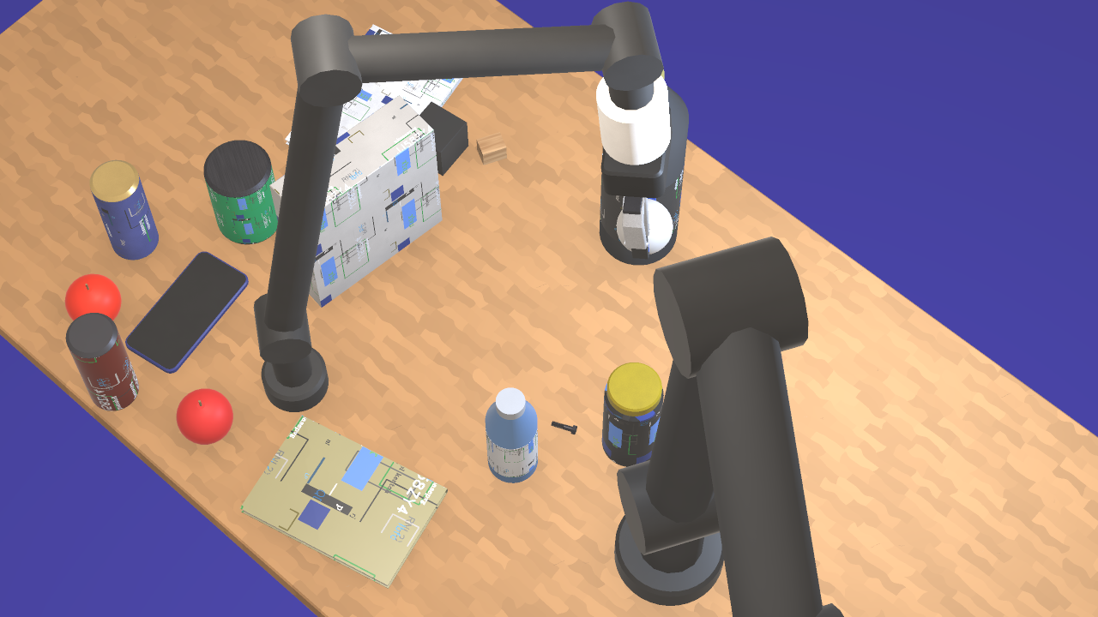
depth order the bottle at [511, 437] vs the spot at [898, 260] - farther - The spot at [898, 260]
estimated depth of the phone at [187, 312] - 2.27 m
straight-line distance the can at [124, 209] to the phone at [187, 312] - 0.14 m
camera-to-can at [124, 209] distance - 2.21 m
